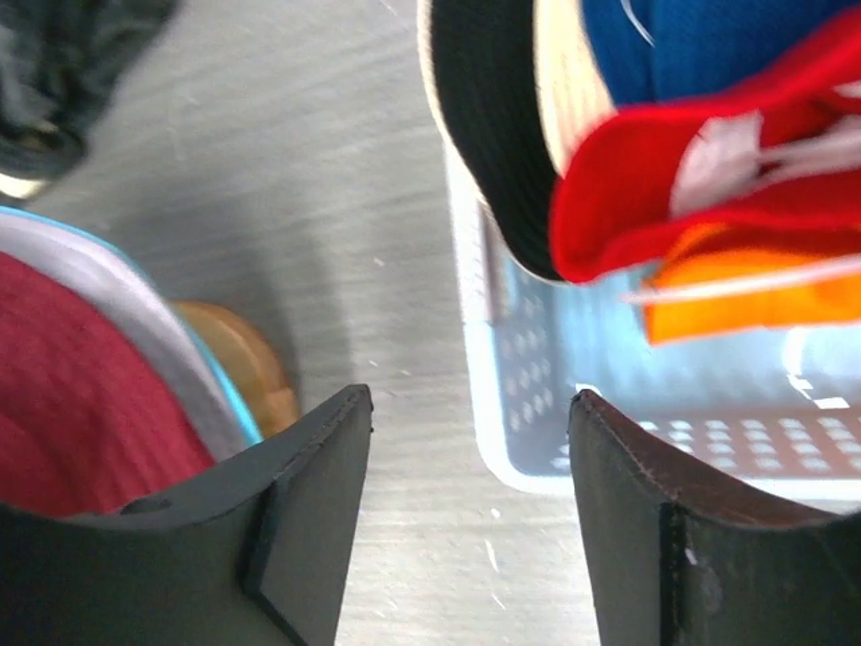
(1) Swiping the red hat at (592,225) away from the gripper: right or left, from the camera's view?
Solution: right
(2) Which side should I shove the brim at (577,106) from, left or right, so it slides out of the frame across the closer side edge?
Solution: left
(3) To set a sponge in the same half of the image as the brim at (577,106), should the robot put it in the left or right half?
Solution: right
